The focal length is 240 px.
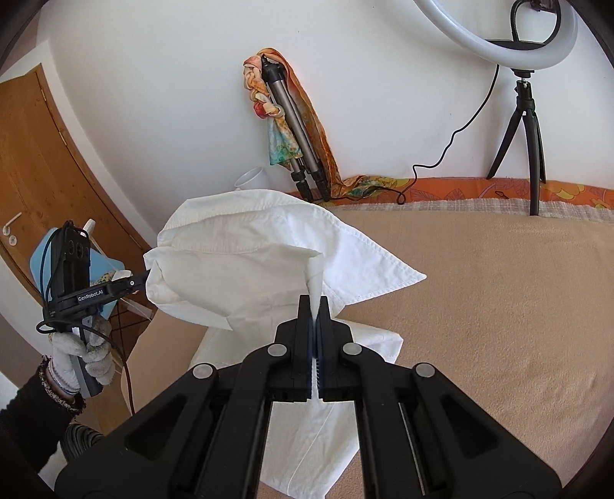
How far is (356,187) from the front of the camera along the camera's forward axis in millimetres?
465

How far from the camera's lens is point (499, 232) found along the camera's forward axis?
24.3 centimetres

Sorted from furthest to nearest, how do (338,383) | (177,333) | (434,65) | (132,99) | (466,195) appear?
(132,99), (177,333), (466,195), (434,65), (338,383)

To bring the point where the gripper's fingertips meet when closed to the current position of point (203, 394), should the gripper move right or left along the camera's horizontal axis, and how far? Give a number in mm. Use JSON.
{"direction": "left", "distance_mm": 32}

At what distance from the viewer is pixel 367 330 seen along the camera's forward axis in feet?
0.728

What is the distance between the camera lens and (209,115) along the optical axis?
512mm

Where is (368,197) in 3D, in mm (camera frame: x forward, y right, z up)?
(438, 113, 87)

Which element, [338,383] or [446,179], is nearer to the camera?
[338,383]

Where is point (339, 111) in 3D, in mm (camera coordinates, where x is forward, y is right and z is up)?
(389, 57, 243)

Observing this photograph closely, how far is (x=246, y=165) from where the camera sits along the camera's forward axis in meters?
0.605

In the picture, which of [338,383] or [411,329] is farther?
[411,329]

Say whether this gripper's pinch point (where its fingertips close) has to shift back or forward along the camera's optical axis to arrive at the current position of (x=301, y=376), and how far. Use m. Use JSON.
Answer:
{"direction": "back", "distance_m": 0.060}

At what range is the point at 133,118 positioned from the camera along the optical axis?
0.638 m

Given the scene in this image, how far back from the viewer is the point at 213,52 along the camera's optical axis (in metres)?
0.361

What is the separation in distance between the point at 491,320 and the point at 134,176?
4.822 ft

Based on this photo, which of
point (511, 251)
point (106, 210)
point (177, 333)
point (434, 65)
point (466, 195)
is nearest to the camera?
point (511, 251)

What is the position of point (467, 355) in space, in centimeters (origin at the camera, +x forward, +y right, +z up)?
(17.1, 15.2, -10.8)

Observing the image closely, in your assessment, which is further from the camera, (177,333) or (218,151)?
(218,151)

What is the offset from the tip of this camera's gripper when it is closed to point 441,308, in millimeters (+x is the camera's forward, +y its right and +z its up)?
(90, 142, -35)

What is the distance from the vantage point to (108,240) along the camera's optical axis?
112.2 cm

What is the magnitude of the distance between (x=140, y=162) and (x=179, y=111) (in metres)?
0.529

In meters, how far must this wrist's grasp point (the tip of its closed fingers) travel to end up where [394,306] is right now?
0.157

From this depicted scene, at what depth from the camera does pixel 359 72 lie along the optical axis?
1.033ft

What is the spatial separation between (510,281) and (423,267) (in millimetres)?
115

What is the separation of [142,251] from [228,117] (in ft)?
4.522

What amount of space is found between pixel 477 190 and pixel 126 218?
1.861 meters

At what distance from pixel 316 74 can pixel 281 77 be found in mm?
62
